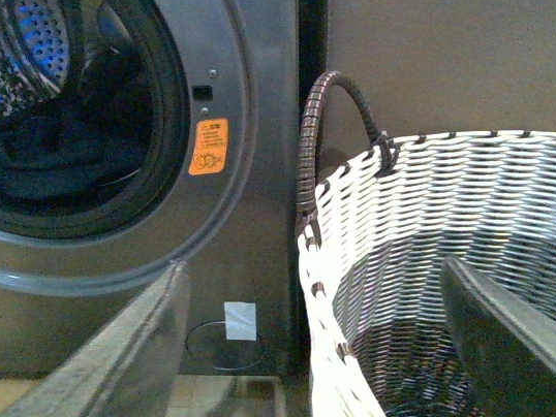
You're trying to reach the white basket at (519, 201). Move left or right?
Answer:
right
Determine the axial distance between the fingertips and the white basket at (519, 201). Report lengths in inches.
Answer:
11.6
